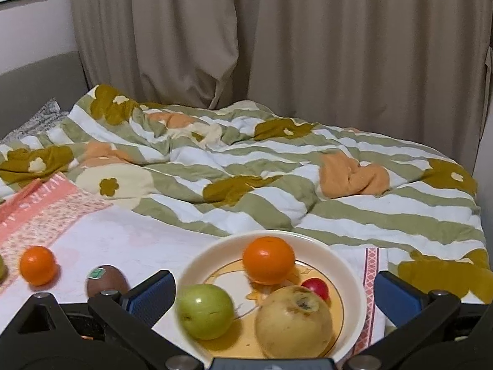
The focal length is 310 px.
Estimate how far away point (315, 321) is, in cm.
24.4
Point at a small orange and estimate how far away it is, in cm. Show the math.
Location: (268, 258)
Edge pixels: (250, 278), (286, 242)
Size in the image = √((286 - 250)² + (278 - 242)²) = 51 px
Physical size ≈ 5.6 cm
Depth = focal length · physical size / size in the image = 310 · 5.6 / 51 = 34.0 cm
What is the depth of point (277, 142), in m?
1.118
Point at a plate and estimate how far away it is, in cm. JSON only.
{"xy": [217, 266], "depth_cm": 36.1}
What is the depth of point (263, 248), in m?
0.334
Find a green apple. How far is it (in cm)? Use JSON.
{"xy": [204, 307], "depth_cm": 26.4}
